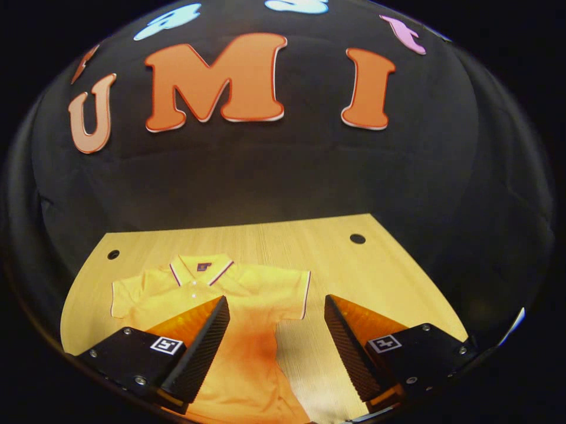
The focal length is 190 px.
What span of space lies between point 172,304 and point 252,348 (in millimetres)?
205

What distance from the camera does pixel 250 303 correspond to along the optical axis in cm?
34.5

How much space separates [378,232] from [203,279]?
1.837 feet

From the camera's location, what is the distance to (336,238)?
565 mm

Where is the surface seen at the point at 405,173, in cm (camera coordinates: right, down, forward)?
(44.1, -16.0, 56.6)

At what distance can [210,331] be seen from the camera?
0.09m

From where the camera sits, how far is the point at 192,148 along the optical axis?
42.1 centimetres

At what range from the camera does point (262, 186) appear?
21.10 inches

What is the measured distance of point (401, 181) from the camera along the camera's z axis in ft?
1.94

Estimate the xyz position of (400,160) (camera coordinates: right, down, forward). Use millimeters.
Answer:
(398, -199, 528)

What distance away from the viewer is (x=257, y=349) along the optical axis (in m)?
0.25

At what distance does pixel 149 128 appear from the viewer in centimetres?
35.1

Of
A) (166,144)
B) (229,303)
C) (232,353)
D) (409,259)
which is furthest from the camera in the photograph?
(409,259)

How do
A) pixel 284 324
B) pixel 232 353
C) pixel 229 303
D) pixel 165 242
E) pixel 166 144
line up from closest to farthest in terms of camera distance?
pixel 232 353 < pixel 284 324 < pixel 229 303 < pixel 166 144 < pixel 165 242

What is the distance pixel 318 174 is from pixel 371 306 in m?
0.42

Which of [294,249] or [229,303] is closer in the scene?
[229,303]

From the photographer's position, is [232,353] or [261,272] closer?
[232,353]

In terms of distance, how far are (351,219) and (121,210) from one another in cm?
84.1

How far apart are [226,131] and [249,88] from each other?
0.444 feet

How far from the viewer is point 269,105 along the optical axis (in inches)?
14.98

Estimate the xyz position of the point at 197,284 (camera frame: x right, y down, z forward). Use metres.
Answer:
(-0.199, 0.192, 0.379)

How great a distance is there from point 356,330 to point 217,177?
0.50m

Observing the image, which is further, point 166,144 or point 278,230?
point 278,230
